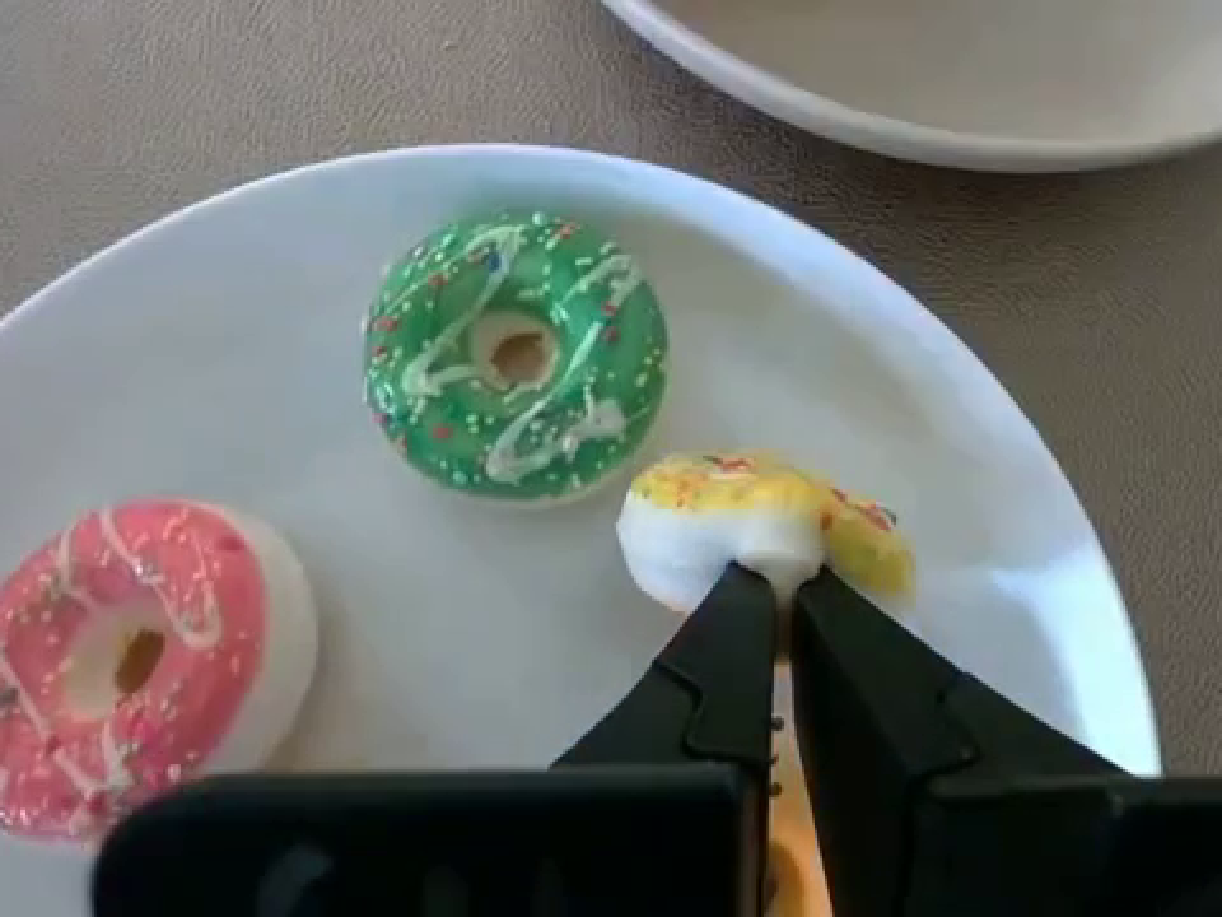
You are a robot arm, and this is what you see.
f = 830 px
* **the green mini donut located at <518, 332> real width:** 1.8 in
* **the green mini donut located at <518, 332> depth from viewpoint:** 5.2 in
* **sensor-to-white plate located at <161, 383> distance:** 5.2 in
